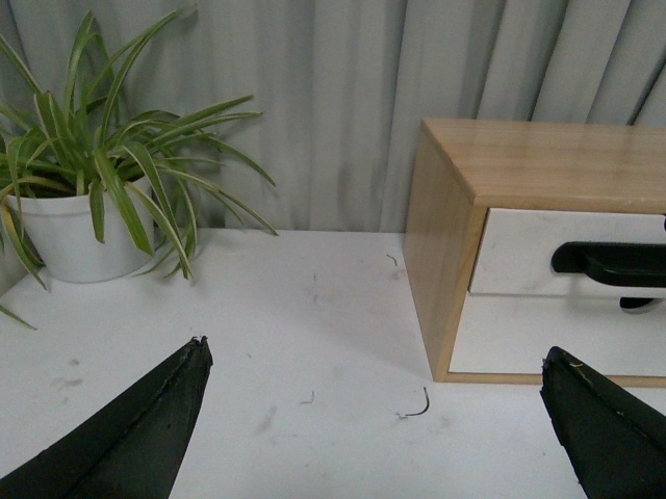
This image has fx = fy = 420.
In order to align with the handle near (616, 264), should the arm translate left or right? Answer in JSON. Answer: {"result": "right"}
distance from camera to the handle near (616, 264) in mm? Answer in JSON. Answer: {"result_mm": 324}
